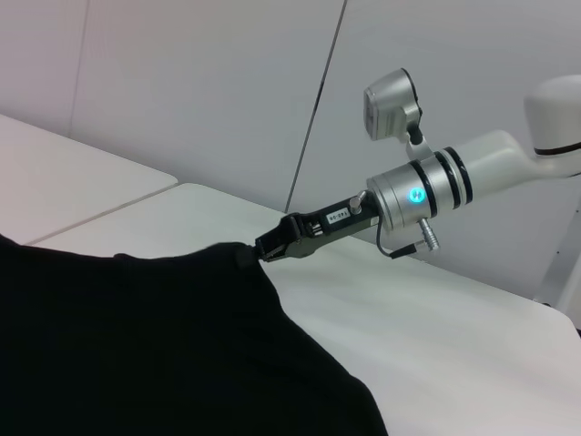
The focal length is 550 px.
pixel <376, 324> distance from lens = 22.9 inches
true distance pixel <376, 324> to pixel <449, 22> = 16.7 inches
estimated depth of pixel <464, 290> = 29.3 inches
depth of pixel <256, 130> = 33.3 inches
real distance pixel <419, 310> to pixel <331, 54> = 15.0 inches
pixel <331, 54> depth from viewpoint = 31.1 inches
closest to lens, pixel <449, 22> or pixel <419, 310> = pixel <419, 310>
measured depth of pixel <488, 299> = 28.9 inches
